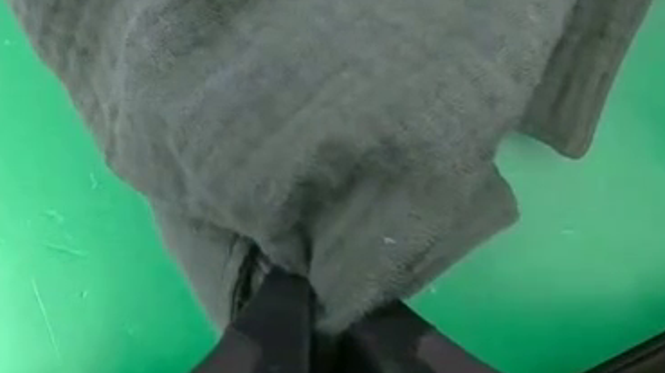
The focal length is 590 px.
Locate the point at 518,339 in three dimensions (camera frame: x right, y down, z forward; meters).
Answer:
(0.063, 0.053, 0.211)

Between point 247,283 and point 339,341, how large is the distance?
40 mm

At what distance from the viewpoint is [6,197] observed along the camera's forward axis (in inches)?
7.56

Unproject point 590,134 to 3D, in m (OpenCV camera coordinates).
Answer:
(0.077, -0.016, 0.189)

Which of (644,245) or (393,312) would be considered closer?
(393,312)

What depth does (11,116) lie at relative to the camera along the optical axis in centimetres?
18.5

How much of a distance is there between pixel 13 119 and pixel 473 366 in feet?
0.571

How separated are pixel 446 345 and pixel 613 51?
139 millimetres

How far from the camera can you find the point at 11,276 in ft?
0.654

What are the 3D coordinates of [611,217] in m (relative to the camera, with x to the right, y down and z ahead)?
(0.089, 0.010, 0.201)

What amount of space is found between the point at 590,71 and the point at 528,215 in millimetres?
49

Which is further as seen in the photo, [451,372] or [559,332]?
[559,332]

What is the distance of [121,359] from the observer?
0.684 ft

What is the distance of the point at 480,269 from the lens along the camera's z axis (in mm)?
207

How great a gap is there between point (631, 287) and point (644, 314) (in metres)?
0.011

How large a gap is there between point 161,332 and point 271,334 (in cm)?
14.8

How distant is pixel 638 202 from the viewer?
0.200 metres

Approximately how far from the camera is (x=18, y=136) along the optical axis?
187 mm

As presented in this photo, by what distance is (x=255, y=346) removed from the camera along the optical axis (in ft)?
0.227

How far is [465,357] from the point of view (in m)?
0.071

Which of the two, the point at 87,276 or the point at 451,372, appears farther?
the point at 87,276
